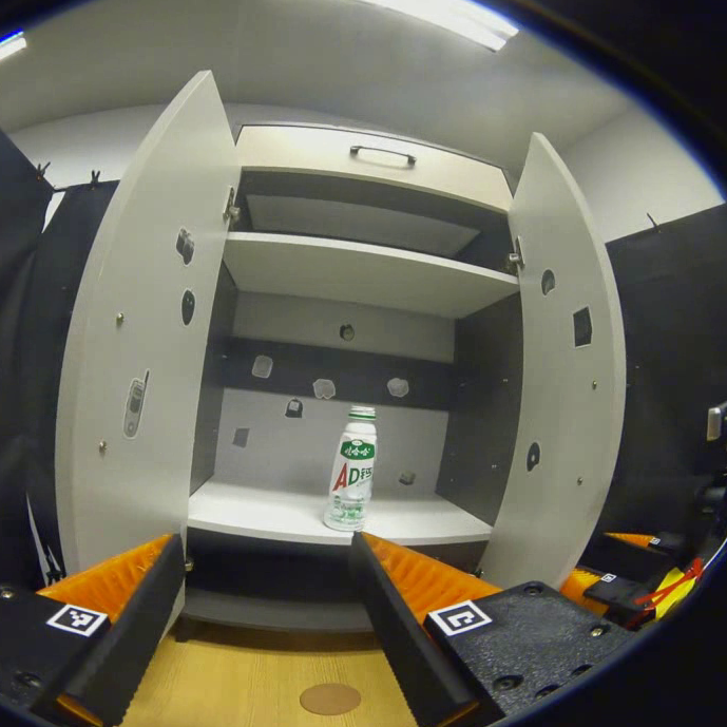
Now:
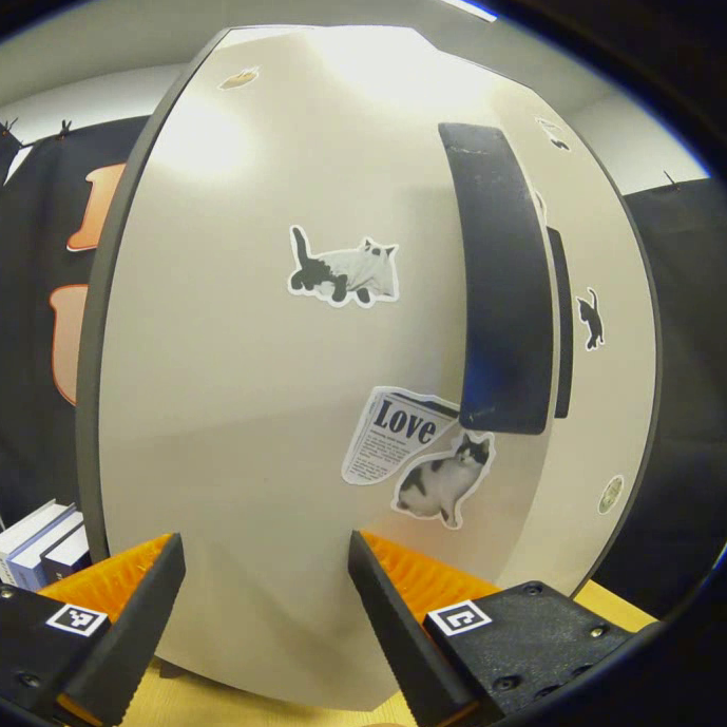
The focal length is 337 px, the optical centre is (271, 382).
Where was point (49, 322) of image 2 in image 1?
hidden
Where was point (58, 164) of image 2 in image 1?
[90, 215]
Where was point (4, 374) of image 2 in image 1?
[49, 405]
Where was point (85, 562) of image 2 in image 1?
hidden
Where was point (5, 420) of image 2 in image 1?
[47, 443]
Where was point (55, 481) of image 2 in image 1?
hidden
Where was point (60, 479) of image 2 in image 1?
hidden
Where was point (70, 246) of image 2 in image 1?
hidden
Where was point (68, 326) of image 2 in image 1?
hidden
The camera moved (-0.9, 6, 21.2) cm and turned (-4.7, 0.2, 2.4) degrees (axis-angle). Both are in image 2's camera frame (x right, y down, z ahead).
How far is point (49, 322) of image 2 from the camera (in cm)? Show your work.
In image 1: hidden, so can't triangulate
Depth by eye ≈ 66.6 cm
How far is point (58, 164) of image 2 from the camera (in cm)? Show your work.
In image 1: (90, 215)
Lens distortion: too large to triangulate
Depth by eye ≈ 65.9 cm
